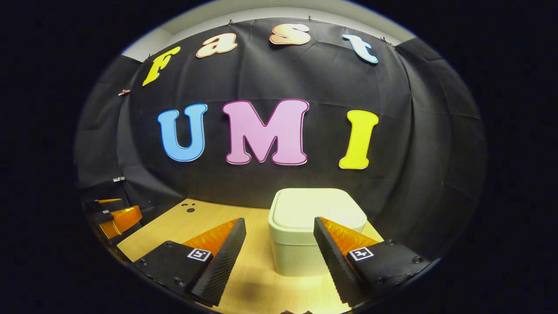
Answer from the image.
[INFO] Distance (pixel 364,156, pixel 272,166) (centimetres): 43.4
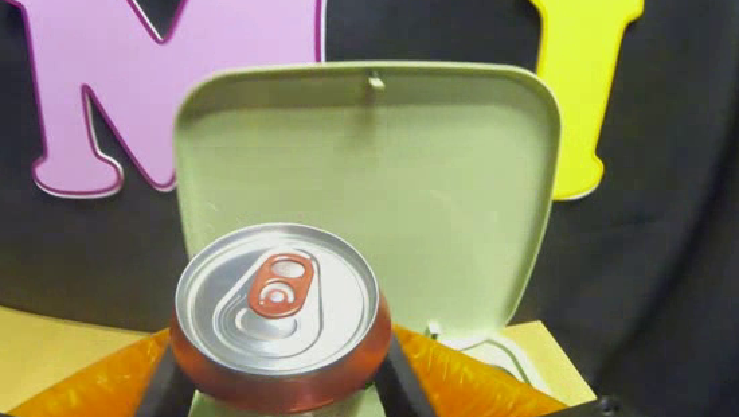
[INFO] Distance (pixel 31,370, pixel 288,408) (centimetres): 67.0
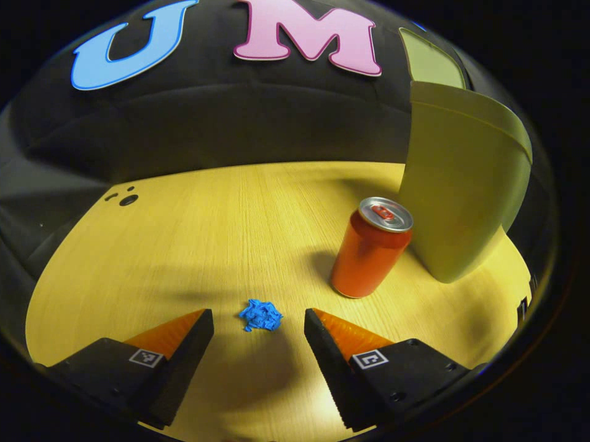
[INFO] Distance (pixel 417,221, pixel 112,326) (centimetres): 45.7
